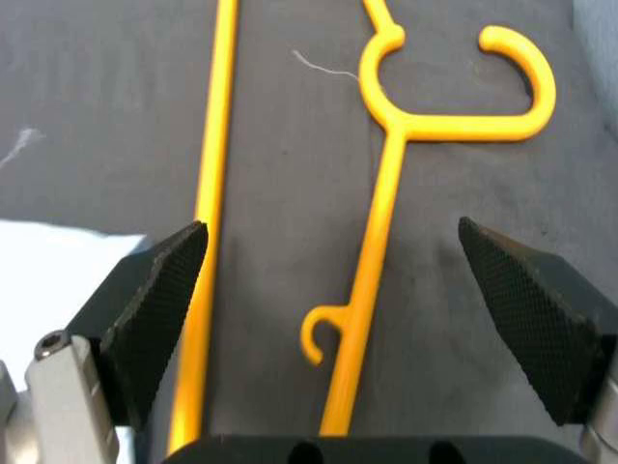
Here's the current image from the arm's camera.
> Can you measure the spot at pixel (x=379, y=125) to the spot at pixel (x=84, y=328) in millimetres?
roughly 155 mm
> Guess how far the spot at pixel (x=206, y=85) is from the lens. In millimetres, please.
roughly 188 mm
> Based on this photo, what's the distance between the spot at pixel (x=347, y=415) and the spot at pixel (x=293, y=296) in millimetres?
roughly 49 mm
> Give me the range from the camera to the spot at pixel (x=84, y=328). In millimetres, please.
roughly 74 mm
